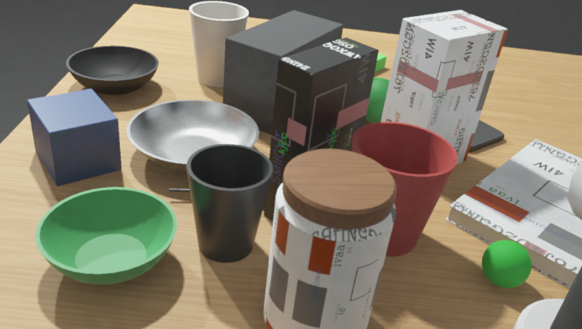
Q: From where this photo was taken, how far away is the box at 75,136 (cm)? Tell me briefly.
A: About 51.9 cm.
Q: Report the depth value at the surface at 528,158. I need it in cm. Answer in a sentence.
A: It's 63.9 cm away.
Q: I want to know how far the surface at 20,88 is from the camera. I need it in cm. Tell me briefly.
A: 200.1 cm or so.
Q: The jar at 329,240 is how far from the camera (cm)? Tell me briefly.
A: Around 33.6 cm.
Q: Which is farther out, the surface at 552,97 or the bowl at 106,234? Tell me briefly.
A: Looks like the surface at 552,97.
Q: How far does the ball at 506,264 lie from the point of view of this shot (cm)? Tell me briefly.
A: Maybe 45.8 cm.
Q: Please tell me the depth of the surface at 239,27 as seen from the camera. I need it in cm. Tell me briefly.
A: Around 71.2 cm.
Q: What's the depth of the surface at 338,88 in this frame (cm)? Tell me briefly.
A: Around 46.3 cm.
